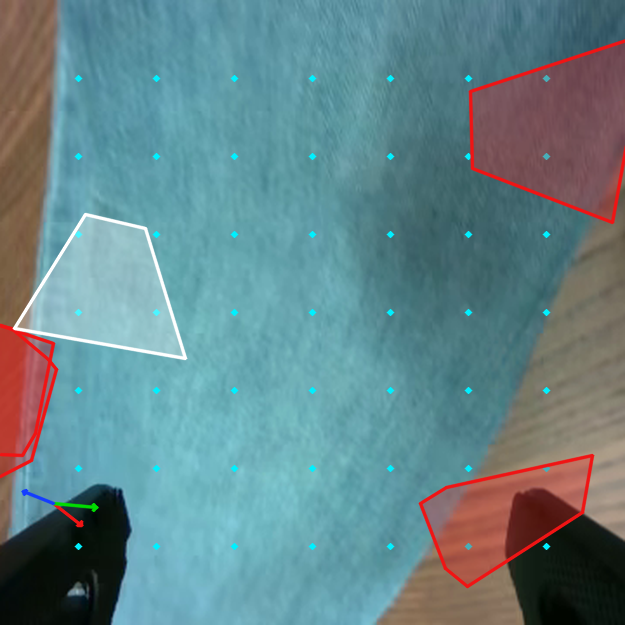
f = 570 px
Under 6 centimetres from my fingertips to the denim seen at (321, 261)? No.
